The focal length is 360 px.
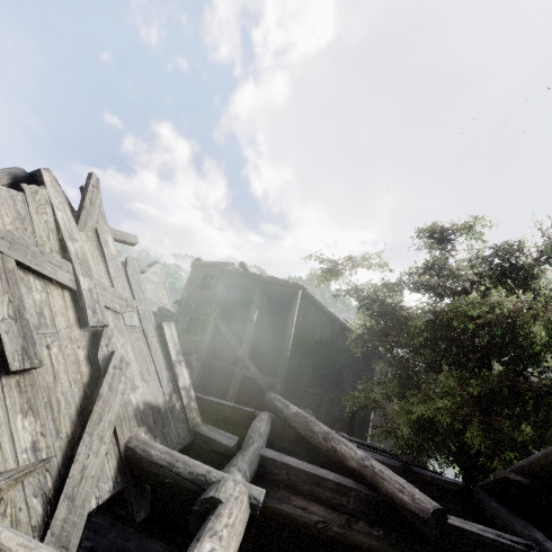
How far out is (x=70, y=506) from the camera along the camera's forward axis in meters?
3.42

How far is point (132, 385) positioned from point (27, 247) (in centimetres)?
229

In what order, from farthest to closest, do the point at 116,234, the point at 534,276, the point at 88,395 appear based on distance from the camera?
the point at 534,276 > the point at 116,234 > the point at 88,395

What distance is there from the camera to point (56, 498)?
133 inches

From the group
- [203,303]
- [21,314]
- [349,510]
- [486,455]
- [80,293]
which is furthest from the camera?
[203,303]

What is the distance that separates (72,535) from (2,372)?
5.63ft

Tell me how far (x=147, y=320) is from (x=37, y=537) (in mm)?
3230

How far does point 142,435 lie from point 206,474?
111cm

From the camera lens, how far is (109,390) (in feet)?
14.4

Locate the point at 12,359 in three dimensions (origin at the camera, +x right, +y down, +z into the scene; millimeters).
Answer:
(-2637, 844, 3439)

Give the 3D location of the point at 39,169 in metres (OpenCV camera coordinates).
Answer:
(-3.51, -1.57, 5.11)

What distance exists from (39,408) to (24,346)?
0.67 m

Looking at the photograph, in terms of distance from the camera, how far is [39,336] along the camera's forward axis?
3.97m

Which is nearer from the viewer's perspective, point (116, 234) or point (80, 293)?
point (80, 293)

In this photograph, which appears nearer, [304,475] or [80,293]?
[80,293]

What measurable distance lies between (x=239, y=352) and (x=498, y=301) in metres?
14.4

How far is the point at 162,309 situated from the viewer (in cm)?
2696

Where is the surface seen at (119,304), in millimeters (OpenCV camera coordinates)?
(-2422, 449, 5416)

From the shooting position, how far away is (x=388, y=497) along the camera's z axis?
550 centimetres

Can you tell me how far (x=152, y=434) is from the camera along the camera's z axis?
16.3 ft

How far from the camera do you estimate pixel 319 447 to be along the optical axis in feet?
23.2

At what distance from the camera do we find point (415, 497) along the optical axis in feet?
17.2

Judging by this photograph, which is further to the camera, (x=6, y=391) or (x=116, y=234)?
(x=116, y=234)
